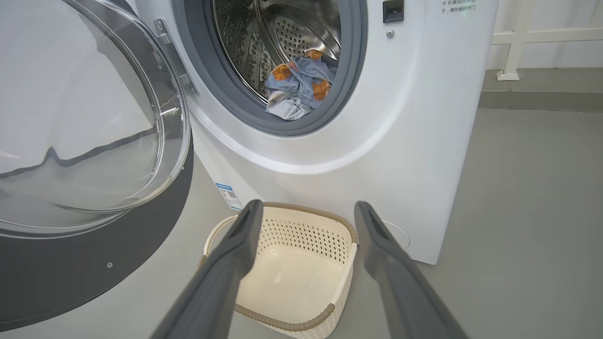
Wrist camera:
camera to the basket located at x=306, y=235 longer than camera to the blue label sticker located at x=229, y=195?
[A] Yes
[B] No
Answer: B
